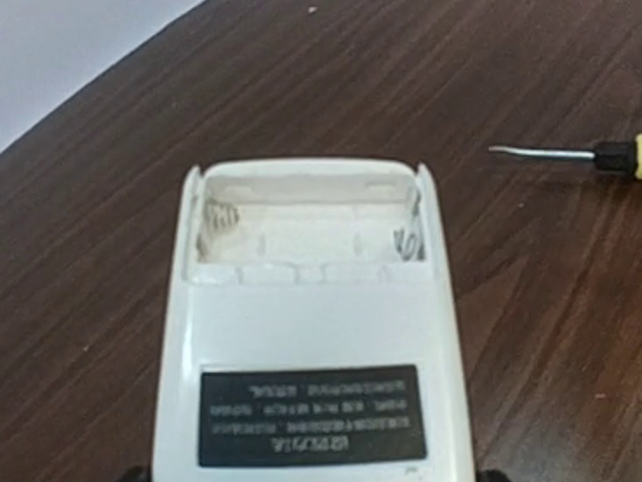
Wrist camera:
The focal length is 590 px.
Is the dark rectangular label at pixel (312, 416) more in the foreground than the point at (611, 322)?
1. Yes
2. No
1.
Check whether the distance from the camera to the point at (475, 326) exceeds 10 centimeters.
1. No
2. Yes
2.
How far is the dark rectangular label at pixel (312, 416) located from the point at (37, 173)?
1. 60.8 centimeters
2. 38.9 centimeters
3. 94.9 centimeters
2.
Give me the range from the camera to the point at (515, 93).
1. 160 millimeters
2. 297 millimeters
2.
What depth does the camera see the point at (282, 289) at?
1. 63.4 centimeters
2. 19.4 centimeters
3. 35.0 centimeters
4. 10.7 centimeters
4.
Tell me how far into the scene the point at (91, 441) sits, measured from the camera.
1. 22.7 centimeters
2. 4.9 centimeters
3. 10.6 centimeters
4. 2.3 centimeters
1.
